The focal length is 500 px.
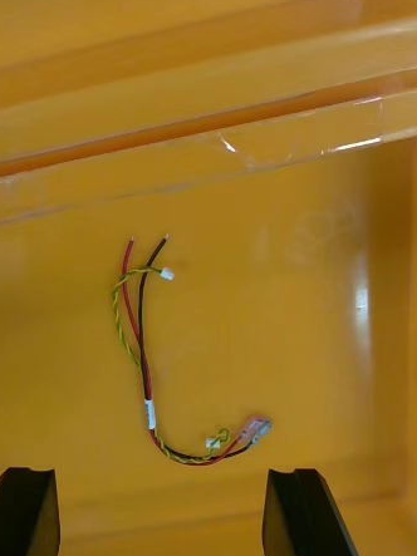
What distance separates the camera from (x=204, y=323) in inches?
10.34

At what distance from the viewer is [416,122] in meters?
0.15

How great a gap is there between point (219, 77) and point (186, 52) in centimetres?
2.4

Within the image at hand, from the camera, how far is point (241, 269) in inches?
9.73

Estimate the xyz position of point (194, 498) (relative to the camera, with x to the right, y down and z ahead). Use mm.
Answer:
(-10, 146, 338)

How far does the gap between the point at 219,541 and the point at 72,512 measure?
100mm

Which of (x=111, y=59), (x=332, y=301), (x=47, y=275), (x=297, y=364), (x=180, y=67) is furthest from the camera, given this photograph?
(x=297, y=364)

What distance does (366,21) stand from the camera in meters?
0.14

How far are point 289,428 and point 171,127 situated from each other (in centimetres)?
22.3

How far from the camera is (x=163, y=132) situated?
143 millimetres

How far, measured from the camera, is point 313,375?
289 millimetres

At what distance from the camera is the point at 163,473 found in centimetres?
32.1

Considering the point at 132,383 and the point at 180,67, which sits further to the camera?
the point at 132,383

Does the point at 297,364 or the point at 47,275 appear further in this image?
the point at 297,364

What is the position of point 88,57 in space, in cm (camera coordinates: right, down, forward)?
(-4.6, -8.5, 18.2)

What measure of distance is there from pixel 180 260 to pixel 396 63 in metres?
0.13

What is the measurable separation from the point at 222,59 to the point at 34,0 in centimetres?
9.2

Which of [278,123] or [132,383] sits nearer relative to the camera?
[278,123]

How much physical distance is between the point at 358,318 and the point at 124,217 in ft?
0.44

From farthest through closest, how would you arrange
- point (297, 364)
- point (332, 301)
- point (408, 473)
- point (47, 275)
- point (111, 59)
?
1. point (408, 473)
2. point (297, 364)
3. point (332, 301)
4. point (47, 275)
5. point (111, 59)

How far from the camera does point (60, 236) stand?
0.23 meters

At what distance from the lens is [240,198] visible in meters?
0.23

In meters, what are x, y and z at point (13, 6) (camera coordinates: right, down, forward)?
(-0.074, -0.103, 0.175)
